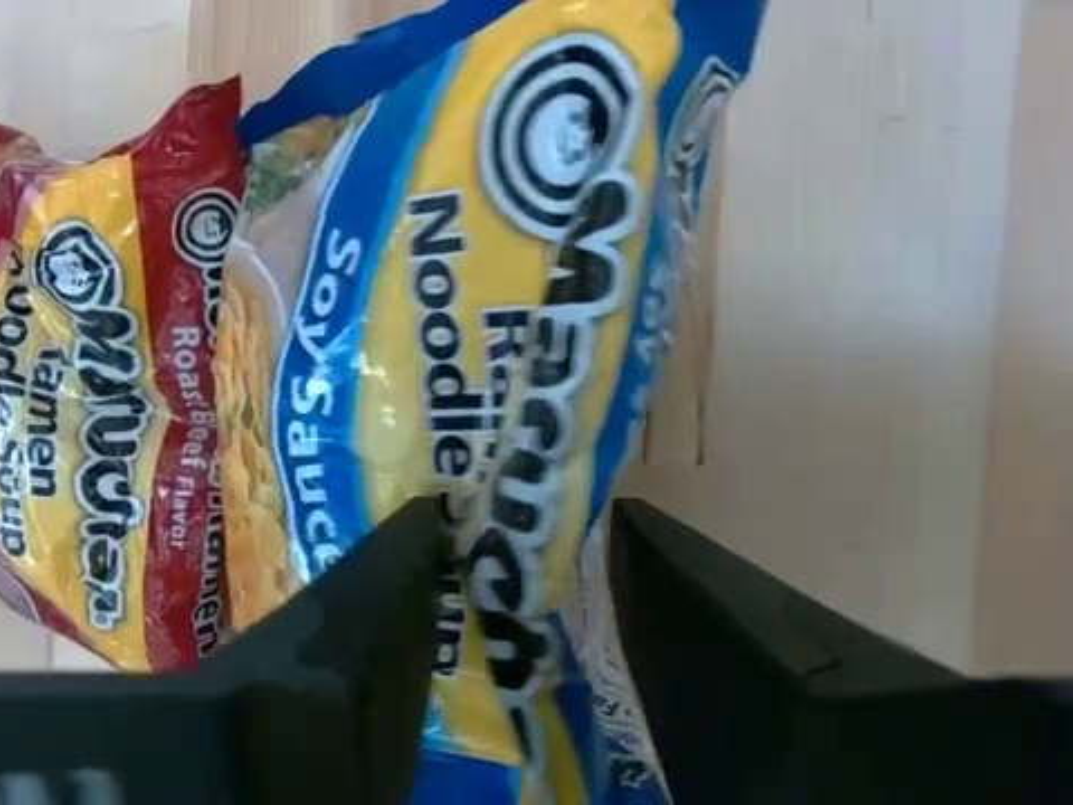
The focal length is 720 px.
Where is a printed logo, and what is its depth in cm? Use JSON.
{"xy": [562, 115], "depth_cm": 8.6}
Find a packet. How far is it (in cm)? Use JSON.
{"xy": [59, 256], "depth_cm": 14.0}
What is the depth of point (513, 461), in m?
0.090
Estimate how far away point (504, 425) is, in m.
0.092
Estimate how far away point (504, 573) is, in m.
0.091
